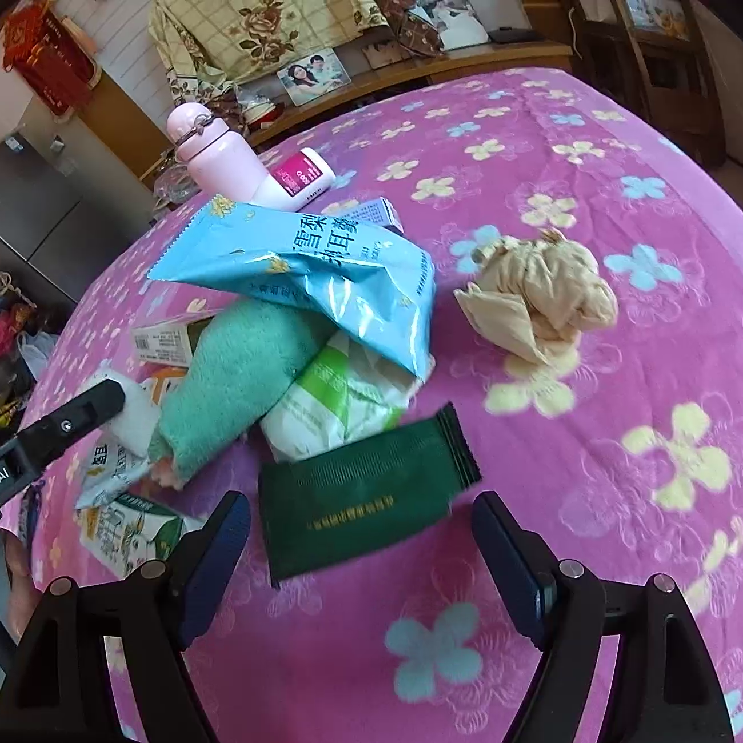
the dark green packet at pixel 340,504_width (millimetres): 38
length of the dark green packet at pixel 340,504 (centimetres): 7.9
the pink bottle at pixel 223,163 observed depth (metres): 0.270
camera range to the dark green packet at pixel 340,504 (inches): 4.5
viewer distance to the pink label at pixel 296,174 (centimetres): 27.3
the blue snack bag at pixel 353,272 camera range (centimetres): 13.0
